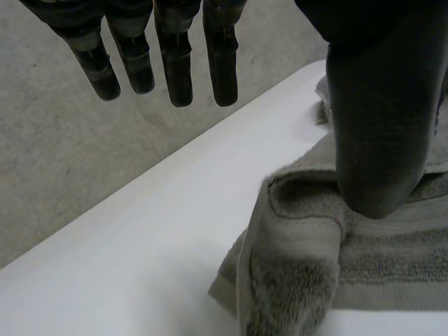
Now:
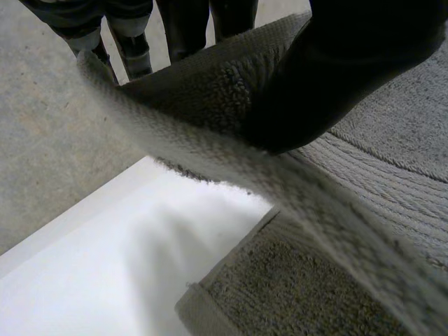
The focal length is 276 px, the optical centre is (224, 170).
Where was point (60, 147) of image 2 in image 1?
[27, 197]
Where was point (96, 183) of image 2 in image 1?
[58, 225]
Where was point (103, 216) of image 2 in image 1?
[59, 259]
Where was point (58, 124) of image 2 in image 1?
[26, 179]
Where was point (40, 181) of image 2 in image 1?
[8, 226]
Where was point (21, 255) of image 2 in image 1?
out of view
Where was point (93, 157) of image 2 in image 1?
[56, 203]
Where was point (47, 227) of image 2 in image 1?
[12, 265]
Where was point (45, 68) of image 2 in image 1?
[17, 135]
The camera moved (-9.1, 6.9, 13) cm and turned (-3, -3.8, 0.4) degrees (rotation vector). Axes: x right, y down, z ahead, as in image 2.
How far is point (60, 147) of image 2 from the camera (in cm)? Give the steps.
In image 1: (27, 197)
Lens distortion: small
Corrected for the turn = (27, 197) rotated by (3, 3.8, -0.4) degrees = (54, 183)
Parallax in y = 183 − 147 = 36 px
Pixels from centre = 183 − 170 = 13 px
Depth = (focal length × move down − pixels from centre × move ahead) ÷ parallax = (276 × 6.9 − 13 × 13) ÷ 36 = (1904.4 − 169) ÷ 36 = 1735.4 ÷ 36 = 48.2 cm
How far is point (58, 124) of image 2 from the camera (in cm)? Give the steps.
In image 1: (26, 179)
Lens distortion: small
Corrected for the turn = (26, 179) rotated by (3, 3.8, -0.4) degrees = (53, 166)
Parallax in y = 166 − 124 = 42 px
Pixels from centre = 166 − 170 = -4 px
Depth = (focal length × move down − pixels from centre × move ahead) ÷ parallax = (276 × 6.9 − (-4) × 13) ÷ 42 = (1904.4 − (-52)) ÷ 42 = 1956.4 ÷ 42 = 46.6 cm
